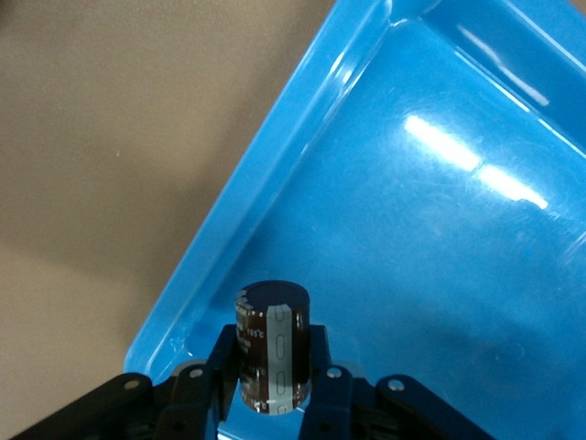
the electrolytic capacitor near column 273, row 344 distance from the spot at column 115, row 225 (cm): 11.3
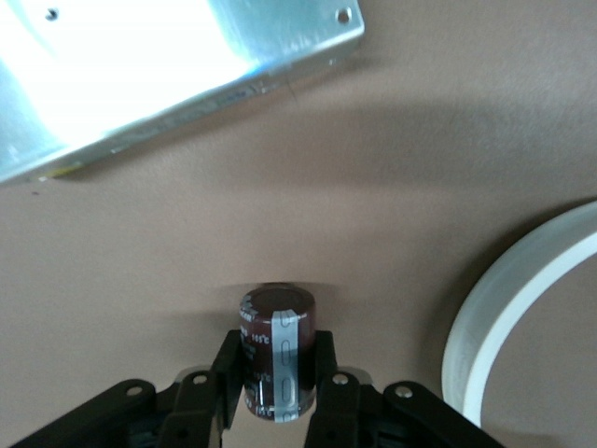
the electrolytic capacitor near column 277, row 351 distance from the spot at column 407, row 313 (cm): 6.4
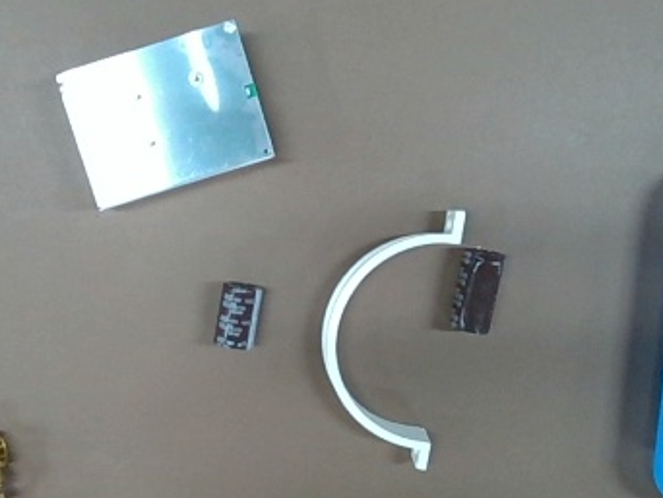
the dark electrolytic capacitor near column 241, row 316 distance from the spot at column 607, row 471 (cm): 32.7
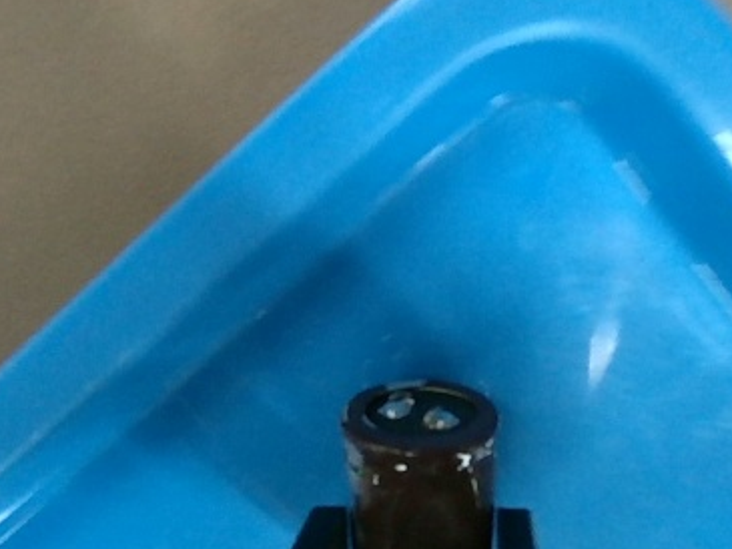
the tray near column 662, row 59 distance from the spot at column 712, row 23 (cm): 0.8
